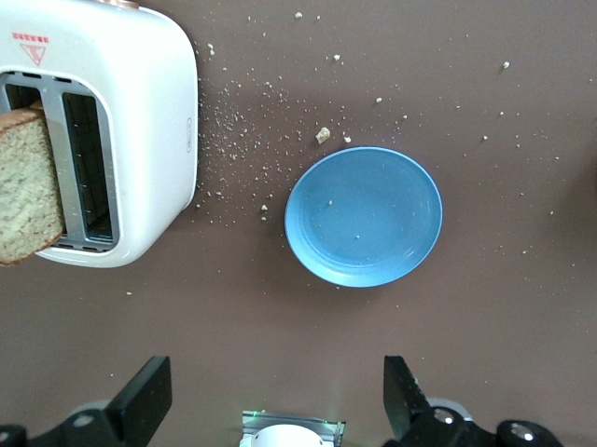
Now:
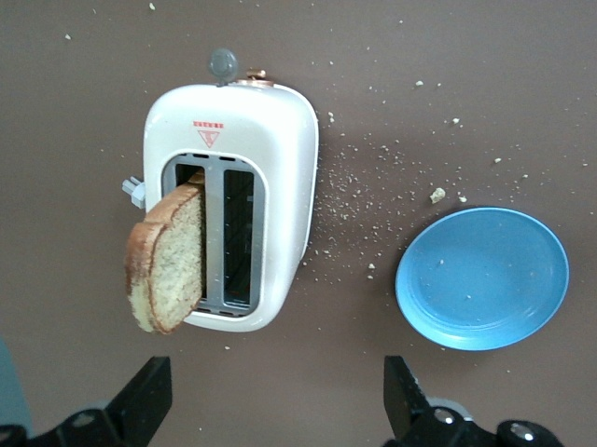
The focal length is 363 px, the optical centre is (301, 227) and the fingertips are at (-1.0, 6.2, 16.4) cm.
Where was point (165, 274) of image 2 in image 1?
[0, 204]
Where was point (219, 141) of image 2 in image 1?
[47, 58]
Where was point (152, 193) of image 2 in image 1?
out of view
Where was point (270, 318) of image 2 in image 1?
[136, 252]
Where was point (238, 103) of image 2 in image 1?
[64, 15]
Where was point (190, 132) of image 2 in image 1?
[12, 46]
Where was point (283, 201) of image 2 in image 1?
[130, 129]
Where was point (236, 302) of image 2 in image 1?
[101, 237]
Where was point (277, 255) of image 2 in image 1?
[132, 186]
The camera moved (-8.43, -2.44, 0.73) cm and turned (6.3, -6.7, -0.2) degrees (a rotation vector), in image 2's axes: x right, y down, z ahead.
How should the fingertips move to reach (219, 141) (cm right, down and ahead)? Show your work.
Match in image 1: (47, 58)
Lens distortion: small
With the camera's turn undone = (47, 58) rotated by (-6.3, 6.7, 0.2) degrees = (115, 113)
Disparity in x = 115 − 219 = -104 px
Pixels from centre = 115 − 301 = -186 px
Depth = (focal length × move right − pixels from centre × move ahead) / disparity = (363 × (-8.43) − (-186) × 0.73) / (-104) = (-3060.09 − (-135.78)) / (-104) = -2924.31 / (-104) = 28.1 cm
Right of the camera = (x − centre x) × depth / focal length = (219 − 301) × 28.1 / 363 = -6.3 cm
Down from the camera = (y − centre y) × depth / focal length = (141 − 227) × 28.1 / 363 = -6.7 cm
Offset = (right, down, depth) − fingertips = (-6.3, -6.7, 28.1) − (-1.0, 6.2, 16.4) = (-5.3, -12.9, 11.7) cm
Between the fingers? no
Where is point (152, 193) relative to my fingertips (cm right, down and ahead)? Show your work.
Match in image 1: out of view, so can't triangulate
Depth by eye ≈ 30.1 cm
Right of the camera ≈ -12.5 cm
Down from the camera ≈ -2.9 cm
Offset = (right, down, depth) − fingertips = (-12.5, -2.9, 30.1) − (-1.0, 6.2, 16.4) = (-11.5, -9.1, 13.7) cm
Between the fingers? no
